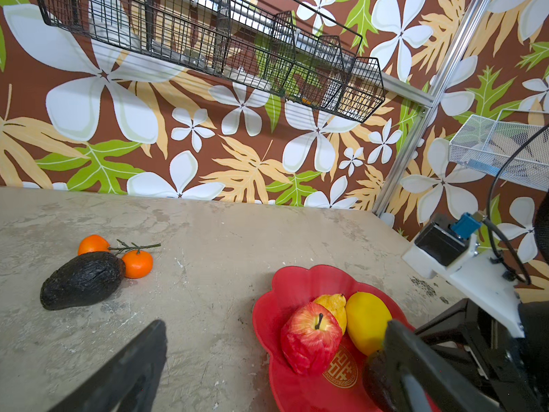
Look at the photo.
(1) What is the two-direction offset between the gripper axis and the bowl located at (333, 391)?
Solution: 2.8 in right, then 9.0 in down.
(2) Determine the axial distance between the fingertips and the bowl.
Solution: Roughly 3.7 in.
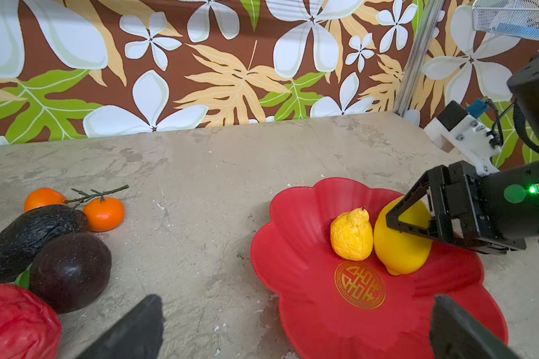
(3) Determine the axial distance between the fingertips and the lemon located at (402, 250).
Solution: Roughly 6.8 in.
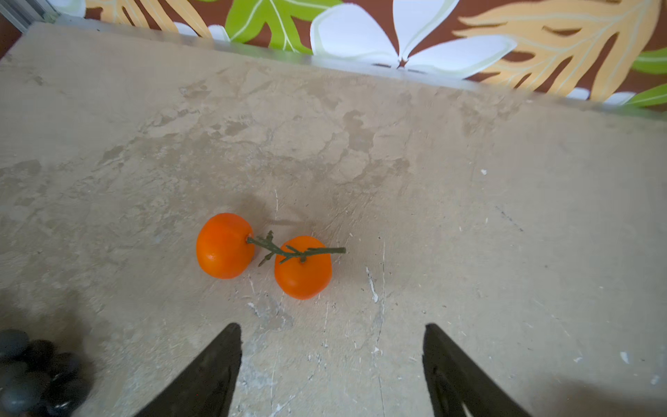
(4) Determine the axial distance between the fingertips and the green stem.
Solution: Roughly 2.9 in.
